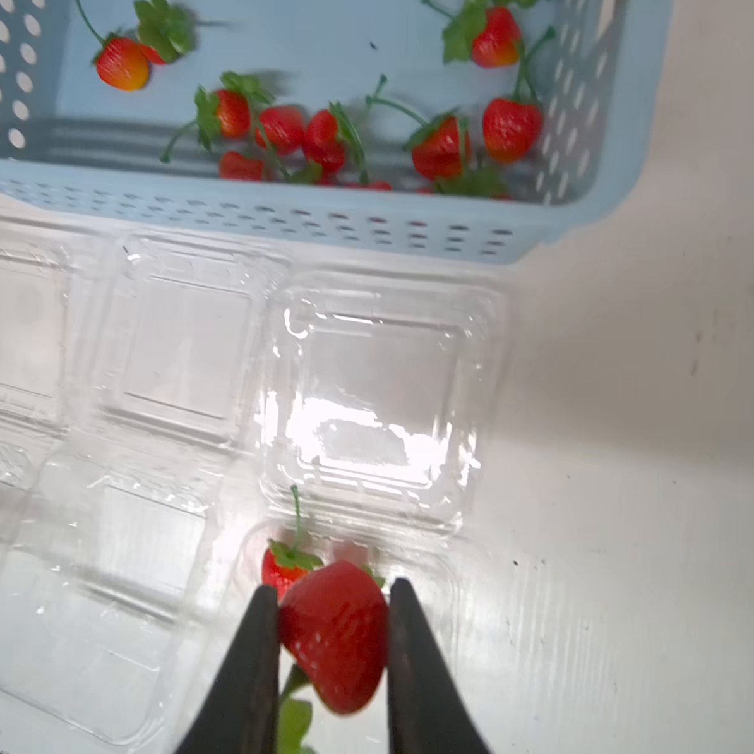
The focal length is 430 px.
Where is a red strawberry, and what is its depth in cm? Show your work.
Location: (334, 607)
Opposite edges: (299, 666), (386, 604)
Apparent size = sqrt((386 - 299)^2 + (666 - 604)^2) = 107 px
Physical size ≈ 2.0 cm
Distance from the camera = focal length * physical size / apparent size = 430 * 2.0 / 107 = 8.0 cm
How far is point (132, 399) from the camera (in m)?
0.24
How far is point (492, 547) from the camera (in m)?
0.20
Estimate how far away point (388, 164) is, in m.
0.21
